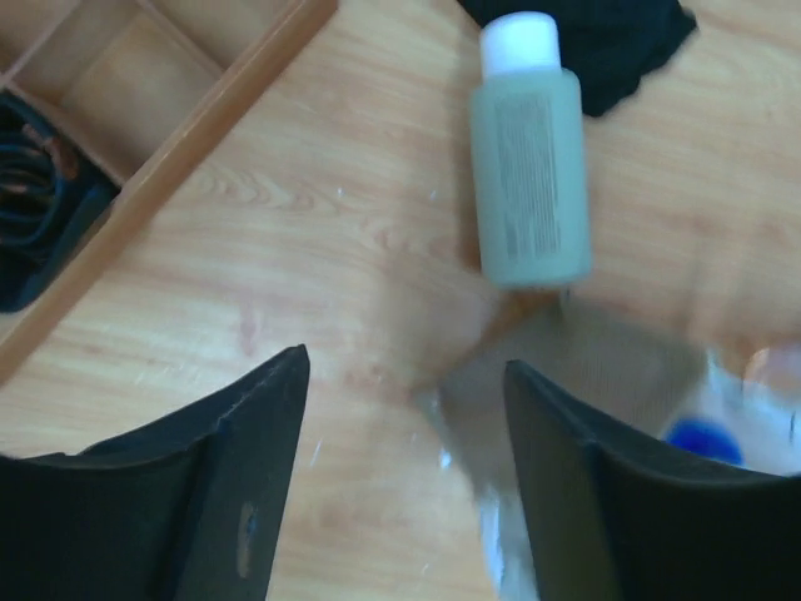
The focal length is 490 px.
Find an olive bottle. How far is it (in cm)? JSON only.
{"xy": [530, 177], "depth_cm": 28.2}
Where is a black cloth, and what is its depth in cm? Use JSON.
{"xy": [590, 38], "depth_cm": 30.8}
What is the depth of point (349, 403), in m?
0.351
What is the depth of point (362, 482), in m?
0.357
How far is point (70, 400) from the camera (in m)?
0.331
